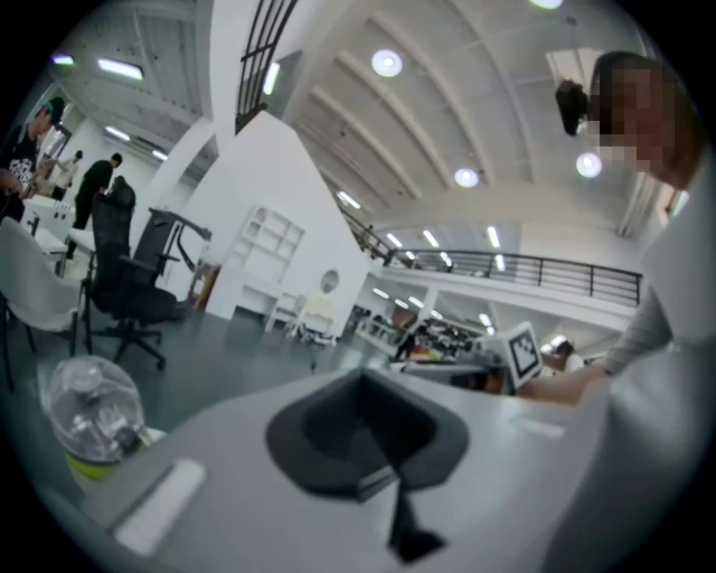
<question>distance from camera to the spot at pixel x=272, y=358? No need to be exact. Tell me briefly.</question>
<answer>Somewhere near 6 ft.</answer>
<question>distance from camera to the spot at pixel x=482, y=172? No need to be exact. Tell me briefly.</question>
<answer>Somewhere near 12 ft.</answer>
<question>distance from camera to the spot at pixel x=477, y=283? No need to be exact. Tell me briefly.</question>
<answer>Somewhere near 12 ft.</answer>
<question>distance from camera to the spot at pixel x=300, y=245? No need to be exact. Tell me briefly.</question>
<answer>Somewhere near 10 ft.</answer>
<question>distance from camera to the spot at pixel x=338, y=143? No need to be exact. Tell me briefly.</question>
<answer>Somewhere near 16 ft.</answer>
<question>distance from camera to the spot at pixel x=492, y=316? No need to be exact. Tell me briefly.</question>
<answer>Somewhere near 15 ft.</answer>
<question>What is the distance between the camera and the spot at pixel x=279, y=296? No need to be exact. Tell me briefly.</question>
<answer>Looks like 8 ft.</answer>
